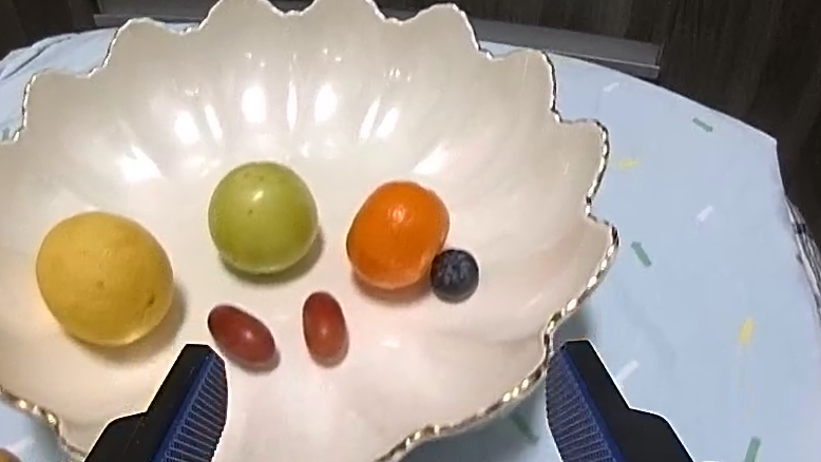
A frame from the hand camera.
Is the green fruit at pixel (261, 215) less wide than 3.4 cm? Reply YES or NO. NO
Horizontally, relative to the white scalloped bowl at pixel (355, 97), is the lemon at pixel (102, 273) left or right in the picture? Left
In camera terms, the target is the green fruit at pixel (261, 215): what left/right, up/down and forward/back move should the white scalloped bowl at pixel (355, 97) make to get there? Left 3.4 cm, down 6.0 cm and back 8.8 cm
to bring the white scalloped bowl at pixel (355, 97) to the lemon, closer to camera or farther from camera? Closer
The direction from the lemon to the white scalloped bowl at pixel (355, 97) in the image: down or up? Up
